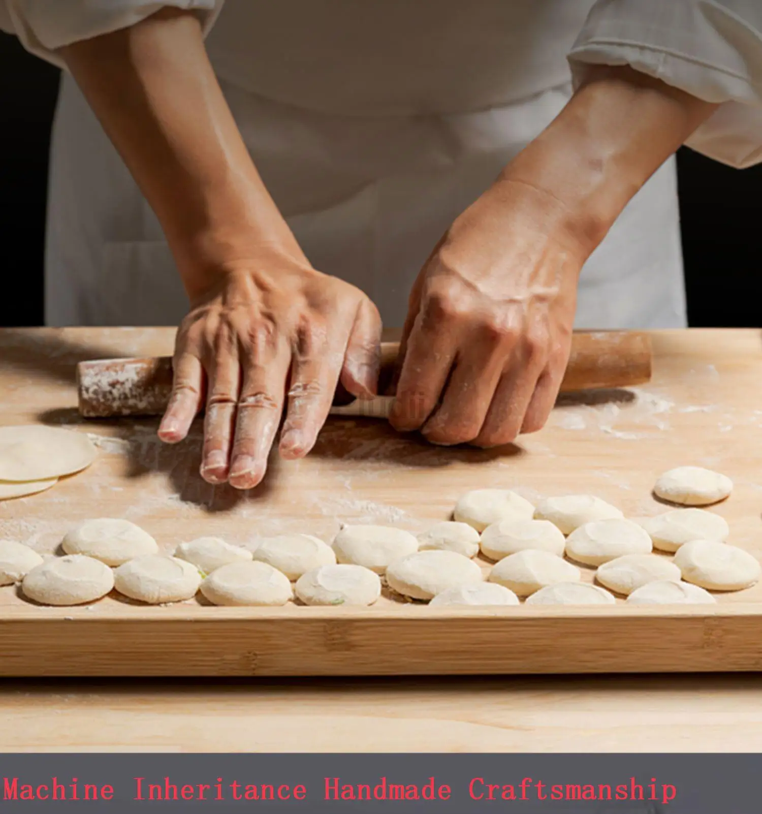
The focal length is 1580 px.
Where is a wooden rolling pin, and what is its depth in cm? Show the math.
Position in the image: (154, 376)
Edges: (81, 392), (651, 359)
Apparent span = √((651 - 81)² + (392 - 359)²) = 571 px
Actual span ≈ 32.8 cm
Depth = focal length · actual span / apparent span = 1580 · 32.8 / 571 = 90.8 cm
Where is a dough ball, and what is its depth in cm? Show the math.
Position in the image: (109, 540)
Edges: (63, 538), (158, 546)
Apparent span = √((158 - 63)² + (546 - 538)²) = 95 px
Actual span ≈ 4.5 cm
Depth = focal length · actual span / apparent span = 1580 · 4.5 / 95 = 74.8 cm
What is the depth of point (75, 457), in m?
0.849
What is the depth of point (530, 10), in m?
1.011
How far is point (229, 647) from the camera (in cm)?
67.5
